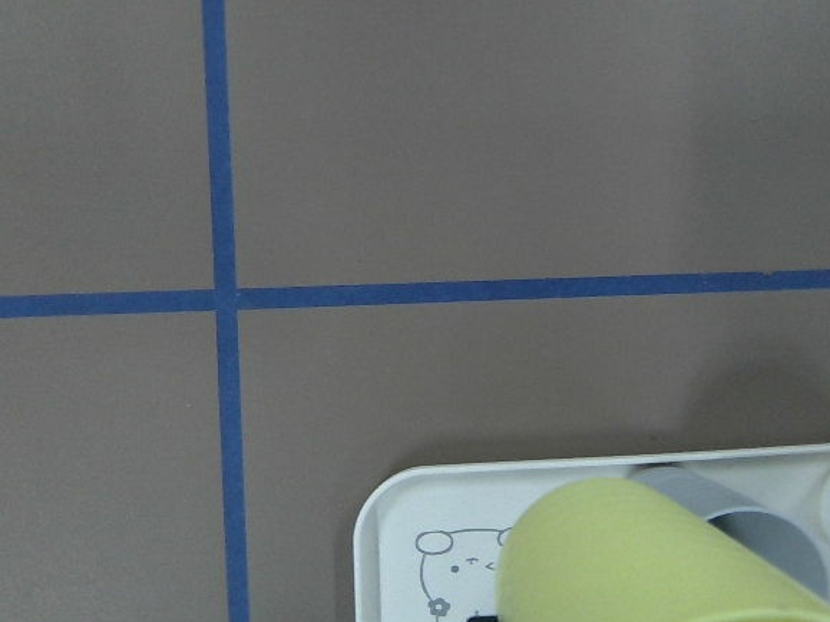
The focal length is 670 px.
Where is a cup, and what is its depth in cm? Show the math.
Location: (771, 536)
Edge pixels: (658, 466), (824, 570)
Size in pixels = sqrt((824 - 658)**2 + (570 - 466)**2) = 196 px
True size ~ 8.6 cm
Depth = focal length * true size / size in pixels = 670 * 8.6 / 196 = 29.4 cm
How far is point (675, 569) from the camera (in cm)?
13.2
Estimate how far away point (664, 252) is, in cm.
33.3
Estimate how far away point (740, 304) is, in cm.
33.9
